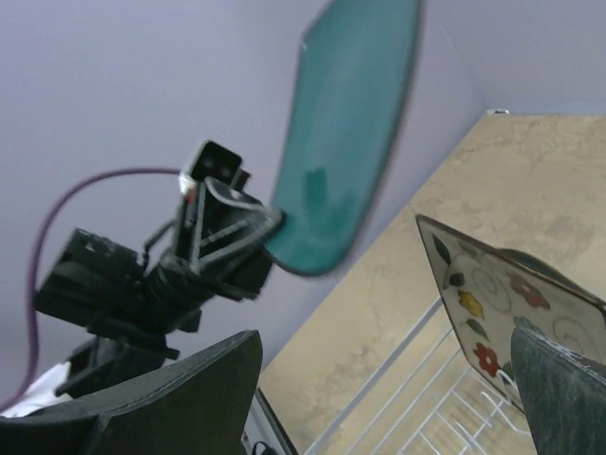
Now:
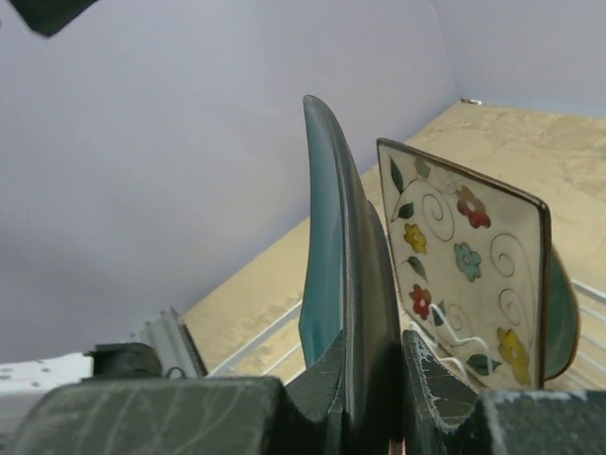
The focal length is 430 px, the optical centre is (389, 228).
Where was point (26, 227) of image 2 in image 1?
hidden
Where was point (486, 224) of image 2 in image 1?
[545, 306]
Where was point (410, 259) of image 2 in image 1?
[469, 321]
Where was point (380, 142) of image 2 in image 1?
[419, 218]
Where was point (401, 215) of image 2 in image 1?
[453, 283]
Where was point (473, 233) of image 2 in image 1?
[532, 311]
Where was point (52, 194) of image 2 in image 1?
hidden
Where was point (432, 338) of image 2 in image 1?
[504, 395]
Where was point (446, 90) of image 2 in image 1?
[470, 105]
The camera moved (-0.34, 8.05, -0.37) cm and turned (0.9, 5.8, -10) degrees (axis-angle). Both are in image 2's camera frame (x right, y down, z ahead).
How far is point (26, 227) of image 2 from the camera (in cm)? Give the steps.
Same point in image 1: hidden, so can't triangulate
Estimated depth ≈ 60.4 cm
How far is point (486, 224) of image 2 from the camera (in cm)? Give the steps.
Same point in image 1: (545, 306)
Lens distortion: small
With the camera's turn undone = (545, 306) rotated by (-0.9, -5.8, 10) degrees = (482, 332)
Shift in y = 332 - 224 = 108 px
Pixels from centre = 332 - 228 = 104 px
Depth = (focal length · move down - pixels from centre · move ahead) / shift = (430 · 8.05 - 104 · (-0.37)) / 108 = (3461.5 - (-38.48)) / 108 = 3499.98 / 108 = 32.4 cm
